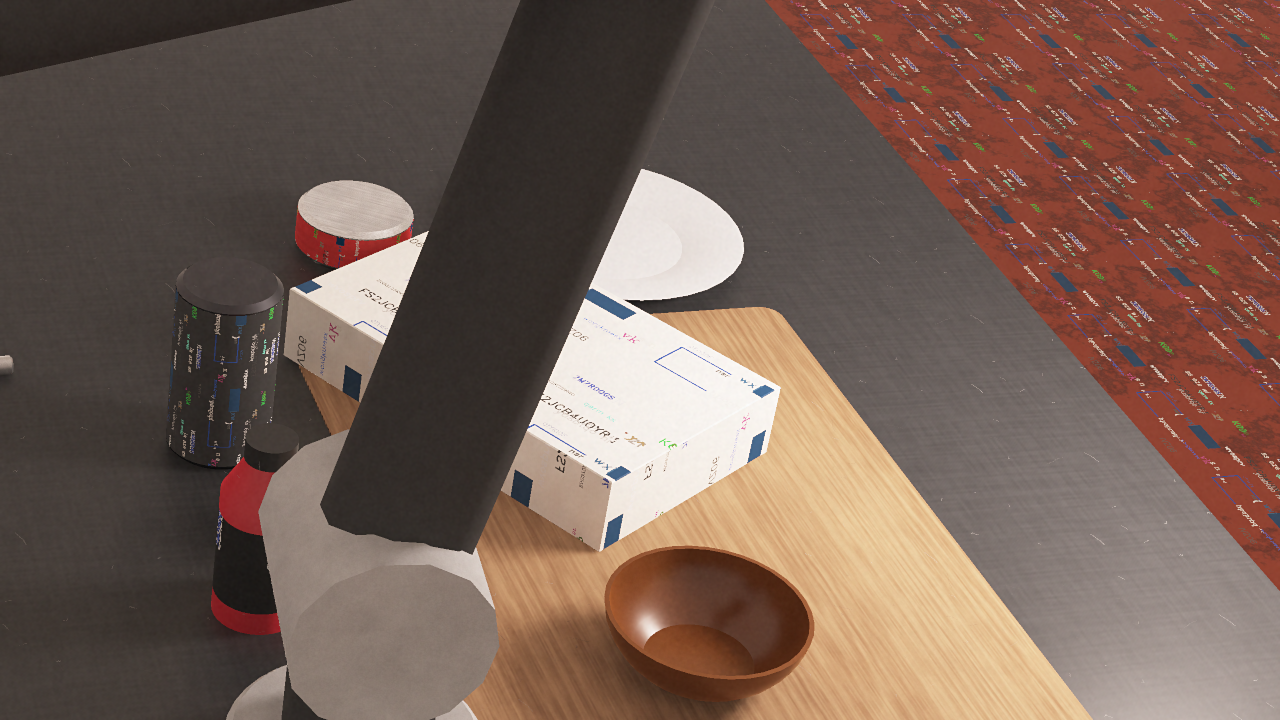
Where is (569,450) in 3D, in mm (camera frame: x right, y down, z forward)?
(-44, 57, 1514)

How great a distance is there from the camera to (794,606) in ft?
4.740

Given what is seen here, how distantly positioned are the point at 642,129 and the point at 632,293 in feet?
2.259

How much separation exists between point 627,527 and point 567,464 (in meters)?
0.060

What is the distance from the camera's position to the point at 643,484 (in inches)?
60.05

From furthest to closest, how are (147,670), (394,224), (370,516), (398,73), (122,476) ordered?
(398,73) → (394,224) → (122,476) → (147,670) → (370,516)

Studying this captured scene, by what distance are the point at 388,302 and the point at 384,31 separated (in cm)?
55.6

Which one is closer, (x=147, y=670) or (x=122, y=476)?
(x=147, y=670)

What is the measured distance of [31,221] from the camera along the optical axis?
1.756 meters

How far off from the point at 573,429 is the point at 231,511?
257mm

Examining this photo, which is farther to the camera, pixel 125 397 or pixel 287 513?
pixel 125 397

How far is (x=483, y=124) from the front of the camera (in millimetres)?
1100

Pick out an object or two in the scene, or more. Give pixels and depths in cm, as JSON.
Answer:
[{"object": "bowl", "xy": [707, 622], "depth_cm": 146.7}]

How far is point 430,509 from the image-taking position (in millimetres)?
1171

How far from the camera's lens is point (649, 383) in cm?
159.5

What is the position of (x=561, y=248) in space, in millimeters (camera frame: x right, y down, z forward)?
(-36, -51, 1107)

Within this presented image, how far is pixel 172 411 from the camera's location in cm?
152.3

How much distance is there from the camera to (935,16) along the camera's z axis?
4289 millimetres
